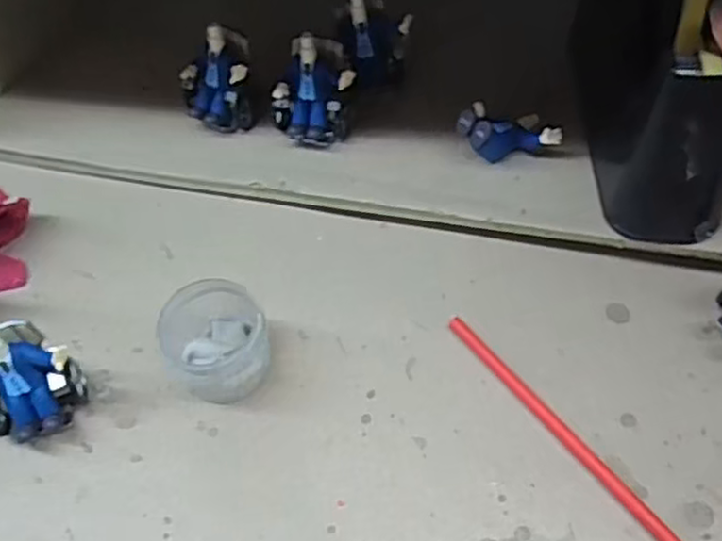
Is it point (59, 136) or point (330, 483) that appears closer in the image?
point (330, 483)

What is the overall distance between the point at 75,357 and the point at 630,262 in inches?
12.64

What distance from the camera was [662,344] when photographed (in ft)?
1.270

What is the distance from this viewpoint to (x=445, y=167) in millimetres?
445

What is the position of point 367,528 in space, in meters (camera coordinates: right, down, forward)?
(0.003, 0.123, 0.341)

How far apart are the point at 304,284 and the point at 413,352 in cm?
7.9

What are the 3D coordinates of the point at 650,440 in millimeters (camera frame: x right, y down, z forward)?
(145, 85, 356)

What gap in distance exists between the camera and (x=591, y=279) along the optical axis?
1.343ft

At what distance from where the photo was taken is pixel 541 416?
0.365 metres

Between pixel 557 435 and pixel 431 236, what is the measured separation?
5.48 inches

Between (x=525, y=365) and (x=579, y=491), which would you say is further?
(x=525, y=365)

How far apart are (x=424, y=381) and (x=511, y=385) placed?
0.046 meters

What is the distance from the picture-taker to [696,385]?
1.221 ft

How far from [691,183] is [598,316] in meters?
0.086

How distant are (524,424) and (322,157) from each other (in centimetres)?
20.8

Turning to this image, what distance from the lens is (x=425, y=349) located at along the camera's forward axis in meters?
0.392

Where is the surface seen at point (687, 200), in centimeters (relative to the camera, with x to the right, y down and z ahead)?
(16.9, -3.6, 36.9)

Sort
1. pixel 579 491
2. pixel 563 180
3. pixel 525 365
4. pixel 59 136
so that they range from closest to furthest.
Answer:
pixel 579 491 < pixel 525 365 < pixel 563 180 < pixel 59 136

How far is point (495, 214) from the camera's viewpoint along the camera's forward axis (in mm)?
415

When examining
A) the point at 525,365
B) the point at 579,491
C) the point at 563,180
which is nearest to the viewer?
the point at 579,491

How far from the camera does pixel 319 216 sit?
0.444 metres

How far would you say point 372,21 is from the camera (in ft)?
1.541

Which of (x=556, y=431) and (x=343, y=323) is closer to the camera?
(x=556, y=431)
